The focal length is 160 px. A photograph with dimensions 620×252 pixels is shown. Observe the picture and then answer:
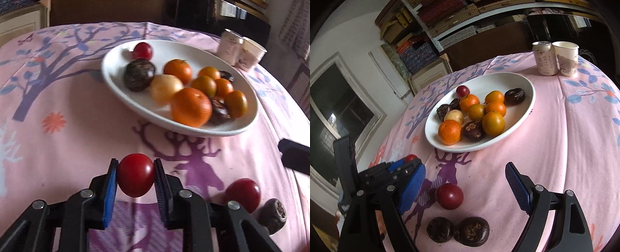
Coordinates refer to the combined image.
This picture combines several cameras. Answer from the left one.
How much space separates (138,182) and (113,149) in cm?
6.9

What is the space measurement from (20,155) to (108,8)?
1.057 metres

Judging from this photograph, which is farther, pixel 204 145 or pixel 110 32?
pixel 110 32

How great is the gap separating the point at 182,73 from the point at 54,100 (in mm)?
185

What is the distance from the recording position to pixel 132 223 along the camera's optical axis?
0.118 metres

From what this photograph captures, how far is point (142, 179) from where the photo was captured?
0.335ft

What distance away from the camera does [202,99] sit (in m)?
0.165

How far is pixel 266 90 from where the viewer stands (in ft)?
1.079

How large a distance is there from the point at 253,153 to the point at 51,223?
0.237m

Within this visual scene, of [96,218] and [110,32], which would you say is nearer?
[96,218]

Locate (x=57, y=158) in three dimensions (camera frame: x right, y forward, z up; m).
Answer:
(-0.098, 0.140, -0.034)

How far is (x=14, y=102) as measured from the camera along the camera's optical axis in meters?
0.168

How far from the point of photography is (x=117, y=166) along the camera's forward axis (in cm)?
10.9

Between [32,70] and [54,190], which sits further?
[32,70]

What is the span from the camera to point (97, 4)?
0.763 m

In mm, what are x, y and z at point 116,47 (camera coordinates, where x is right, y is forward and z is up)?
(-63, 246, 135)

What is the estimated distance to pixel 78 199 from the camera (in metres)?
0.069
